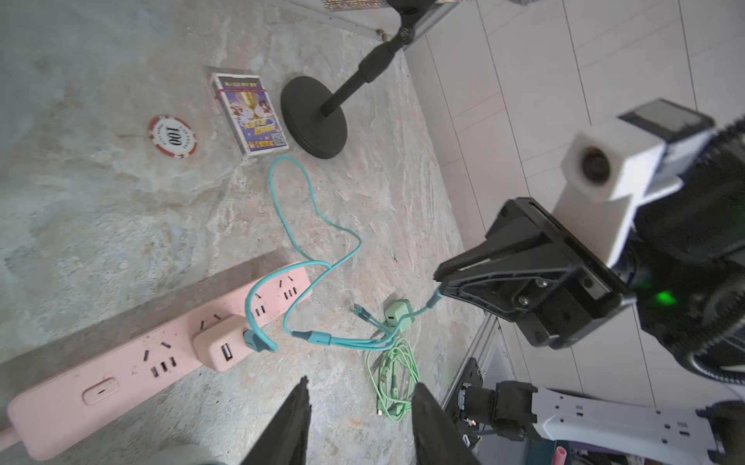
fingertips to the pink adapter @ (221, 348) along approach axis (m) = 0.079
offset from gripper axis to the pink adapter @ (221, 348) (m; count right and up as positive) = -0.104, -0.065
